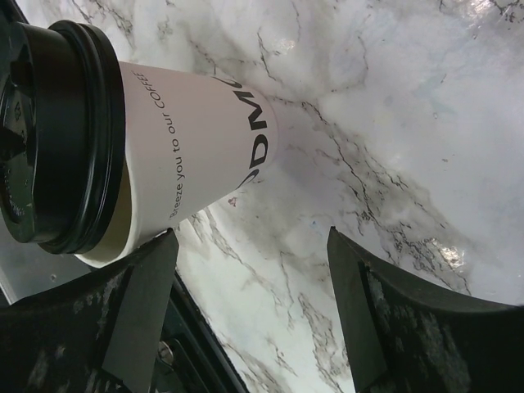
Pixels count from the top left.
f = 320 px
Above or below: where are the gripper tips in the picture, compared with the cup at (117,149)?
Below
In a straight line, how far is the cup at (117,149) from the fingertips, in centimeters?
7.2
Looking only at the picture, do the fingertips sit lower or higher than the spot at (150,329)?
Higher
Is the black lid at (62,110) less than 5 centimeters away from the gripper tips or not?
No
